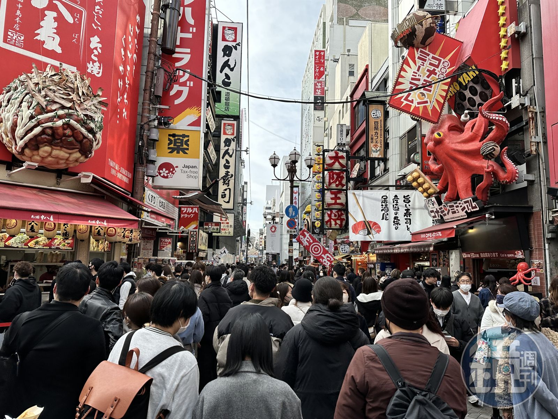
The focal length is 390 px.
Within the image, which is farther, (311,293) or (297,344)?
(311,293)

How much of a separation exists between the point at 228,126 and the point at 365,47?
42.6 feet

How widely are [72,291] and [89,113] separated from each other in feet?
30.9

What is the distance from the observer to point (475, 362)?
136 inches

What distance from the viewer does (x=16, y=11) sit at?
10867mm

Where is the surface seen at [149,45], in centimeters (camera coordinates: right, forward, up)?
(-473, 1424, 597)

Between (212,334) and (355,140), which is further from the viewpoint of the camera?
(355,140)

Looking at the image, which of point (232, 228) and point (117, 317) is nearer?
point (117, 317)

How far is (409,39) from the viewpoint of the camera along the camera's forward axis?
14.2m

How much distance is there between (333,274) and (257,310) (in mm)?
6763

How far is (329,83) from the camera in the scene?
51.9 metres

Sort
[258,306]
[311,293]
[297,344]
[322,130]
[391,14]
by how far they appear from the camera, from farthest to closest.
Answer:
[322,130] > [391,14] > [311,293] > [258,306] > [297,344]

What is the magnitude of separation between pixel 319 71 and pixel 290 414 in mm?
53181

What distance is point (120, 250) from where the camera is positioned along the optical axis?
15.7 metres

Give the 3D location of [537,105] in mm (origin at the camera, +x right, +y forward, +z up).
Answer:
(7927, 11953, 3165)

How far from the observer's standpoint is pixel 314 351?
3496 mm

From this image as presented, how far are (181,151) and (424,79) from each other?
9.65 metres

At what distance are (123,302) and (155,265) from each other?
2.82 meters

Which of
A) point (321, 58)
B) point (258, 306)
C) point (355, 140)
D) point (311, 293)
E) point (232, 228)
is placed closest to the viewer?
point (258, 306)

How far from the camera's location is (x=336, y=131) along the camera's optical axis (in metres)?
38.6

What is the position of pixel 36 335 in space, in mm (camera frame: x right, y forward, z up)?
(-1923, 3096, -997)

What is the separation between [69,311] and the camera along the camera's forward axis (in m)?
3.23

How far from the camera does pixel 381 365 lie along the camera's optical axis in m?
2.20
